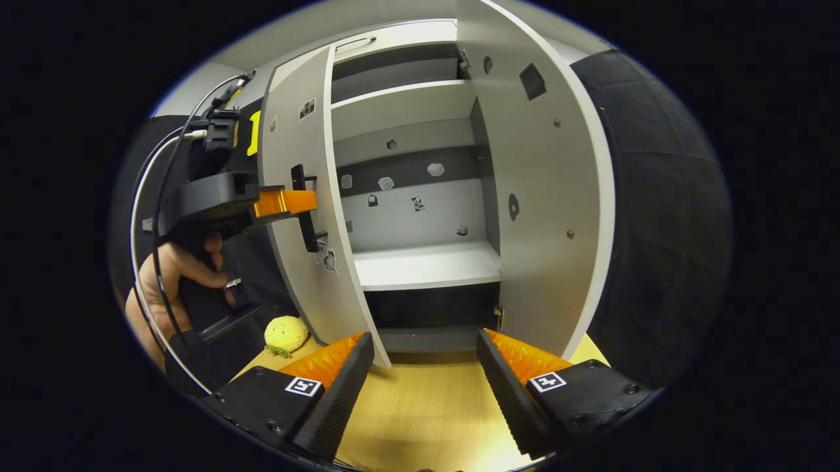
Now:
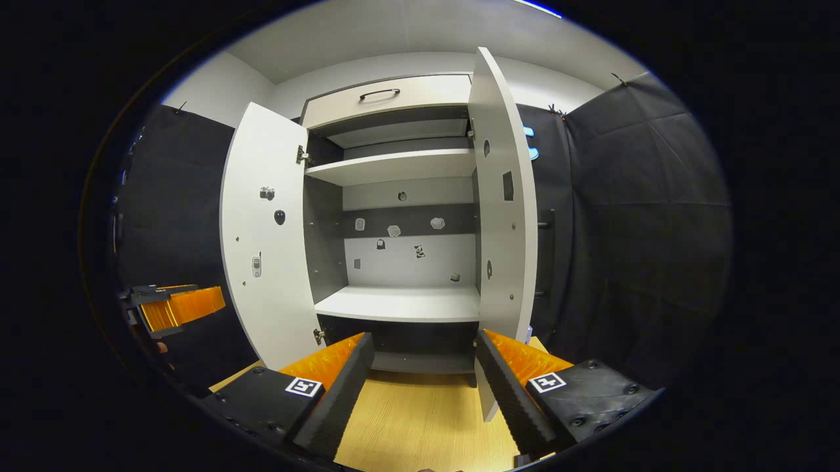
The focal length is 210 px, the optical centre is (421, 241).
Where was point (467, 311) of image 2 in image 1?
[484, 269]
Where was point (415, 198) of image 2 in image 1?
[407, 145]
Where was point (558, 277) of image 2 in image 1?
hidden
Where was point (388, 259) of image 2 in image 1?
[383, 216]
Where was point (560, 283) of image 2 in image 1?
hidden
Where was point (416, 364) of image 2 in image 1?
[429, 338]
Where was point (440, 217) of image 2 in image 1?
[438, 163]
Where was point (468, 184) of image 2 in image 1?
[466, 125]
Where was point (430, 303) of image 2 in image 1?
[437, 263]
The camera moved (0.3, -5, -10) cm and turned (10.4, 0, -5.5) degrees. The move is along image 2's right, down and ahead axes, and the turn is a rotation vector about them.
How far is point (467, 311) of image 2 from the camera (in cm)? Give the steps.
In image 1: (484, 269)
Lens distortion: too large to triangulate
Estimated depth ≈ 49.8 cm
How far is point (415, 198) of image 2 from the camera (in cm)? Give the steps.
In image 1: (407, 145)
Lens distortion: too large to triangulate
Estimated depth ≈ 71.7 cm
